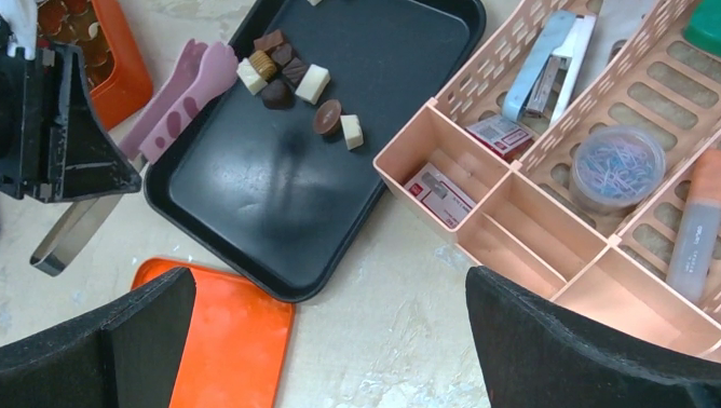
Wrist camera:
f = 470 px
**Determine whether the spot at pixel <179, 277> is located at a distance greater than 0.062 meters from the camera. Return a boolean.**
true

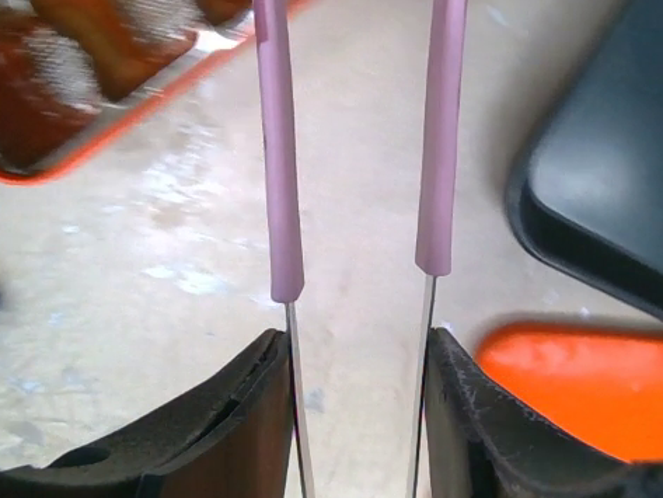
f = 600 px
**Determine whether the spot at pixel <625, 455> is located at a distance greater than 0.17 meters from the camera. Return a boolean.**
true

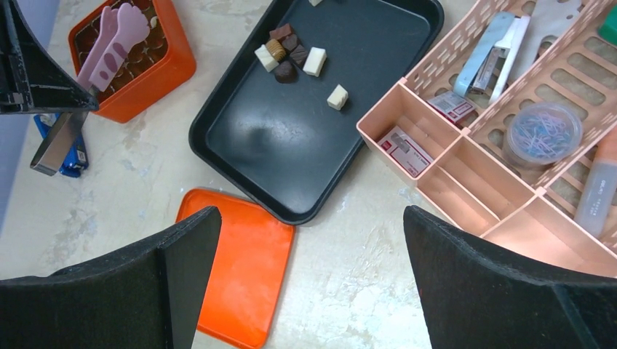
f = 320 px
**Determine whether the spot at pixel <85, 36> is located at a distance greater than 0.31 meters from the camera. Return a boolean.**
true

